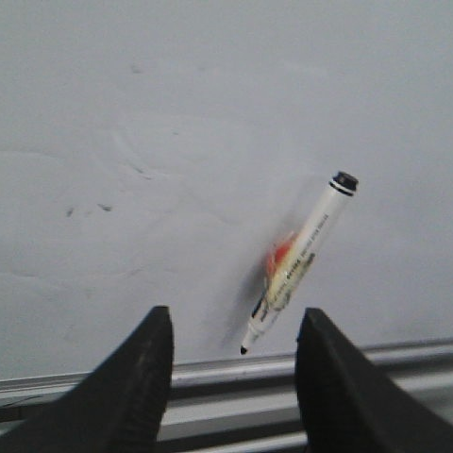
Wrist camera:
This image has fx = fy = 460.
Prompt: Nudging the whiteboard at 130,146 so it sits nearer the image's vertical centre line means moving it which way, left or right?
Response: Right.

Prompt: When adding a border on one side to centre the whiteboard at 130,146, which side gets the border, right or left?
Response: Left.

